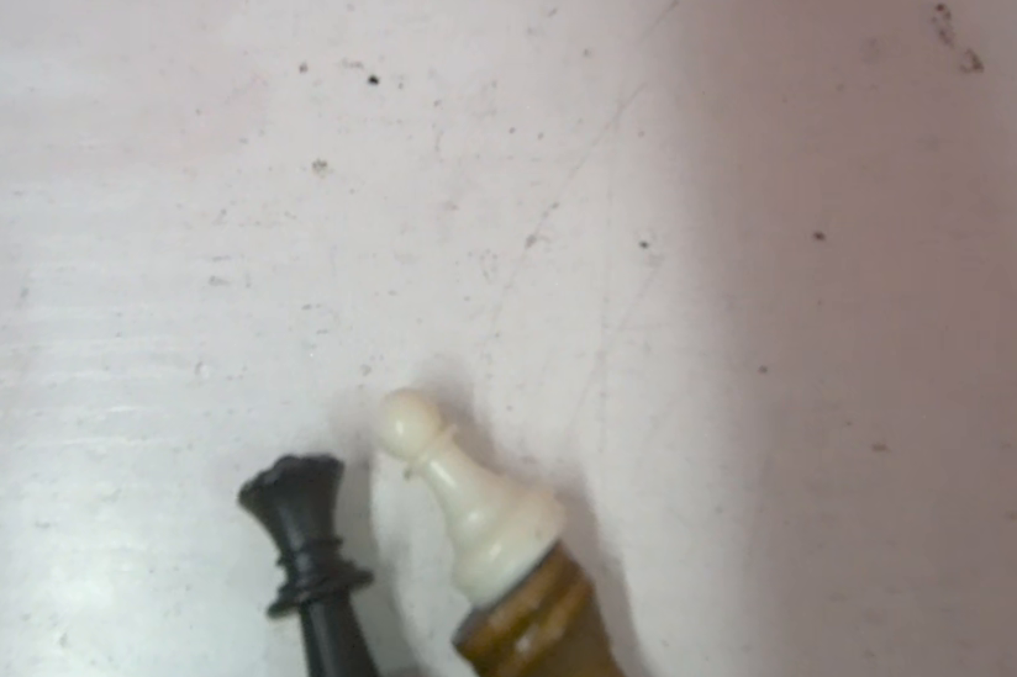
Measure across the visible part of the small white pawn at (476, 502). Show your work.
Physical span ~ 2.7 cm
Edge pixels: (392, 394), (530, 571)
Span in the image = sqrt((530 - 392)**2 + (571 - 394)**2) = 224 px
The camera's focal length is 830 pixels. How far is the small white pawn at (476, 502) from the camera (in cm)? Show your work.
Depth = focal length * physical span / span in the image = 830 * 2.7 / 224 = 10.0 cm
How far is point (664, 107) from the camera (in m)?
0.123
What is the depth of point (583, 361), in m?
0.112
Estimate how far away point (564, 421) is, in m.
0.110
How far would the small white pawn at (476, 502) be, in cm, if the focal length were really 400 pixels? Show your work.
Depth = focal length * physical span / span in the image = 400 * 2.7 / 224 = 4.8 cm
